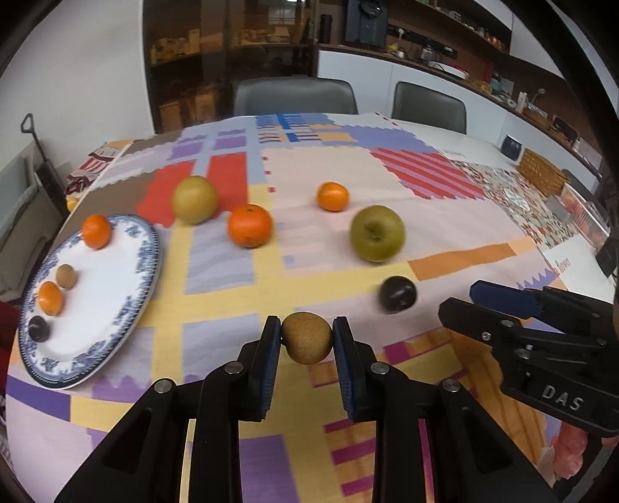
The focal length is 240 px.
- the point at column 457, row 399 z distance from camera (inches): 2.2
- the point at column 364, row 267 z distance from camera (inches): 8.1
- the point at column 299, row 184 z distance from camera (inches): 11.6
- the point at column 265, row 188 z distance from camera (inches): 11.2
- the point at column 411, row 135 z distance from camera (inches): 20.5
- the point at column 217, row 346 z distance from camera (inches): 5.8
